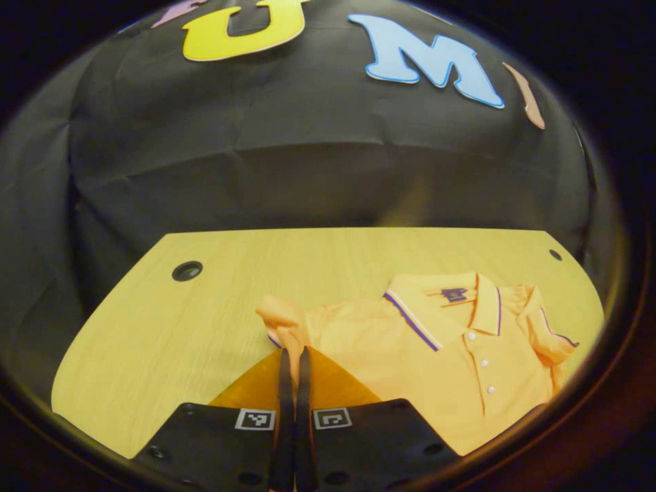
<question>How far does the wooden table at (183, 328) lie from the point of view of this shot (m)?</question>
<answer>0.202 metres</answer>
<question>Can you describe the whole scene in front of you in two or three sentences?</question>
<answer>An orange polo shirt with striped trim on its collar is lying on a light wood-coloured table, just beyond my gripper. Behind the table is a dark, creased backdrop. Large colourful letters, including a yellow U and a blue M, are fixed to it.</answer>
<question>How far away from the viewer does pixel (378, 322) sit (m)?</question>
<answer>0.234 metres</answer>
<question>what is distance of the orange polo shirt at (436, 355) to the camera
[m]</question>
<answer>0.188 metres</answer>
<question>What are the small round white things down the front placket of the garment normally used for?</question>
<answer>They are buttons, used to fasten the neck opening of the garment.</answer>
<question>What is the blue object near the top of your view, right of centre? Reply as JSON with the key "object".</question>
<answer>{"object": "letter M"}</answer>
